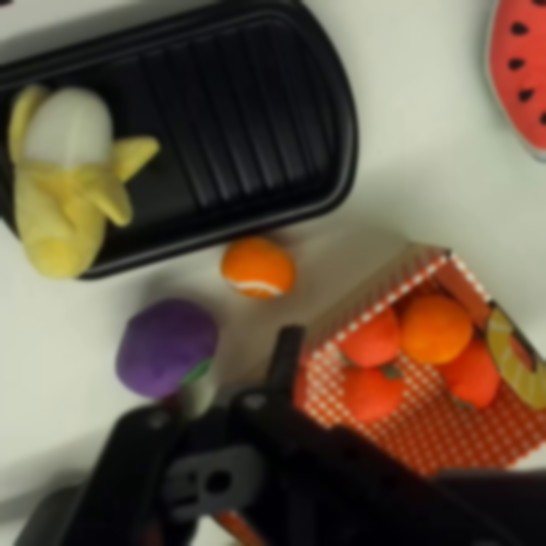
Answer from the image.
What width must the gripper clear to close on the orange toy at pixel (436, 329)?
Around 57mm, I'd say.
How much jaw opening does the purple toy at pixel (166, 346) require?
It measures about 82mm.
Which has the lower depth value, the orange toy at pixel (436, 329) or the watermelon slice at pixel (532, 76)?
It looks like the watermelon slice is nearer.
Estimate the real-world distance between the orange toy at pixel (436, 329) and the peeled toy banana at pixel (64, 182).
Close to 280mm.
